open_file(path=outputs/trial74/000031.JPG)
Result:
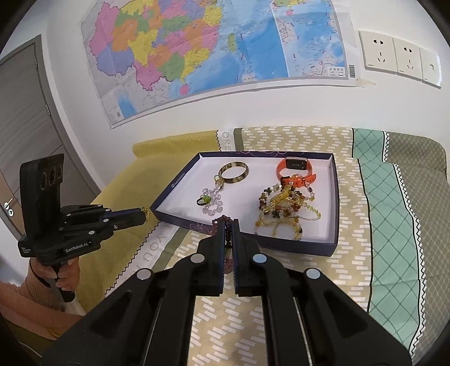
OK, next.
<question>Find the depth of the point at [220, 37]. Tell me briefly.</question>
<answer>The point at [220, 37] sits about 0.292 meters away.</answer>
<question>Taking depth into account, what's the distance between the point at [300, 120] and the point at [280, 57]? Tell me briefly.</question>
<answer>Around 0.152 meters, point to point.</answer>
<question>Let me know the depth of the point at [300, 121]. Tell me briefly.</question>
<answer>The point at [300, 121] sits about 0.359 meters away.</answer>
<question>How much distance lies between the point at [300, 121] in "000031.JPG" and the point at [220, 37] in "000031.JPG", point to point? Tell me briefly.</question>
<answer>It's about 0.271 meters.</answer>
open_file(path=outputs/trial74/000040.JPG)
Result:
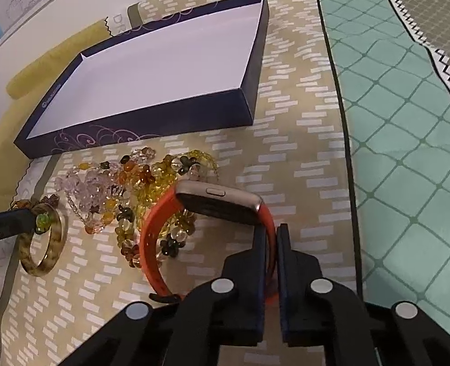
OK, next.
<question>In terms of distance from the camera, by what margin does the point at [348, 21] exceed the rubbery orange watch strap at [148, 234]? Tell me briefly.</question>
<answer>The gap is 0.086 meters.</answer>
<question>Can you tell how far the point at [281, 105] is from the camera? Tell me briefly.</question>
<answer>Somewhere near 0.183 meters.</answer>
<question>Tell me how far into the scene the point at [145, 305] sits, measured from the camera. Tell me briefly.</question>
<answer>Estimated at 0.075 meters.</answer>
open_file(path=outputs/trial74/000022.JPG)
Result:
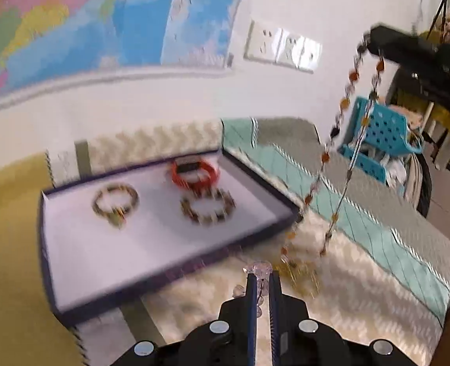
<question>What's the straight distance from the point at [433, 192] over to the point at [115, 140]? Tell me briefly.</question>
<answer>Around 2.275 meters.</answer>
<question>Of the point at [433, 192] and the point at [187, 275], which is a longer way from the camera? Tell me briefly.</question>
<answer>My answer is the point at [433, 192].</answer>
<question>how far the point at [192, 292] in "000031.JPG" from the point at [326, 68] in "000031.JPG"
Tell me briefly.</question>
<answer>Close to 0.405 meters.</answer>
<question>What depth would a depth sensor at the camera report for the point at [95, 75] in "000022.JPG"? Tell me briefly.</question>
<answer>0.316 meters.</answer>
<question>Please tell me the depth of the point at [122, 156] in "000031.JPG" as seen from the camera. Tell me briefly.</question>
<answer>Looks like 0.794 meters.</answer>
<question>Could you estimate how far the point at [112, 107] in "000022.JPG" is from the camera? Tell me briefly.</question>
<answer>The camera is 0.362 meters from the point at [112, 107] in "000022.JPG".</answer>
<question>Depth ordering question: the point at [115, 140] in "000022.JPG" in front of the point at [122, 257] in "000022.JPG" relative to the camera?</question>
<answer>no</answer>
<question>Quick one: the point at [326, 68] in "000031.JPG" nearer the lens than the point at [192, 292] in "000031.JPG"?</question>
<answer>no</answer>
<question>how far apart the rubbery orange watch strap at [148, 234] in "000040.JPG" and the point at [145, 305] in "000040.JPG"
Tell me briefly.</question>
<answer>Best guess: 0.059 meters.</answer>
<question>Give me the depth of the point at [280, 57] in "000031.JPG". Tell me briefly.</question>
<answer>That's 0.284 meters.</answer>
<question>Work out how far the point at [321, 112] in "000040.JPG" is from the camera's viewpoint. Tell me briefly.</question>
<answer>Roughly 0.167 meters.</answer>
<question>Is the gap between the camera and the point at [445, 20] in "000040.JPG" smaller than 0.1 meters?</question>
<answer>no</answer>
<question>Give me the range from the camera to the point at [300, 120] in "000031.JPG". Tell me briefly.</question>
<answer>Maybe 0.358 meters.</answer>
